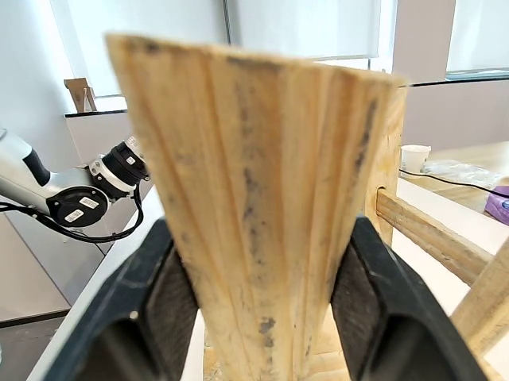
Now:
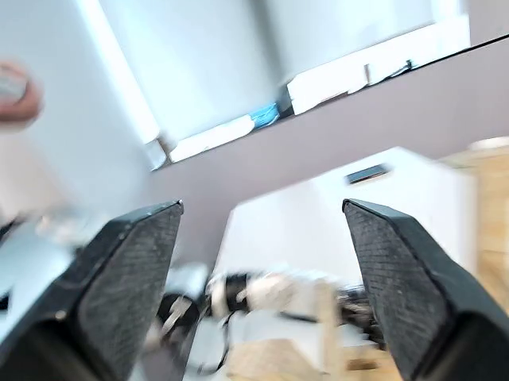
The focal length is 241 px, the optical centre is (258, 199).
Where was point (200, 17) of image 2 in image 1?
out of view
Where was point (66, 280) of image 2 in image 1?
on the gripper
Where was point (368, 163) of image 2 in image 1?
hidden
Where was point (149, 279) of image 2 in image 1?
on the gripper
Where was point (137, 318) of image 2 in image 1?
on the gripper
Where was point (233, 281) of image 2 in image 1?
moved
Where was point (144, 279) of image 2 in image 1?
on the gripper
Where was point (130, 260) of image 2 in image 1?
on the gripper
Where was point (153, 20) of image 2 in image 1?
out of view
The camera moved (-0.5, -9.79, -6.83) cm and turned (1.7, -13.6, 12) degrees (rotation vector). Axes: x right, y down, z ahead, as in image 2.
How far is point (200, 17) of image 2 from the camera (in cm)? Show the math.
Same point in image 1: out of view, so can't triangulate
Depth by eye: about 115.0 cm
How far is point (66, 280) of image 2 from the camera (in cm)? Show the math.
Same point in image 1: it moves with the camera, so can't triangulate
Depth by eye: about 6.1 cm
